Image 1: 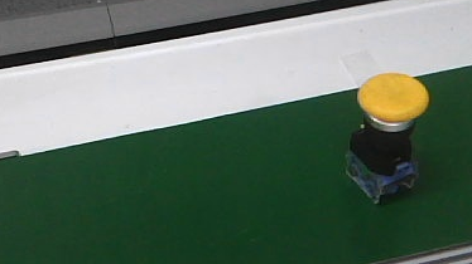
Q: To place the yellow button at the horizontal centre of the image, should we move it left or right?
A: left
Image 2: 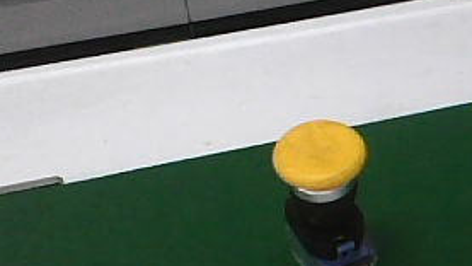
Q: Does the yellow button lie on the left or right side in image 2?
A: right
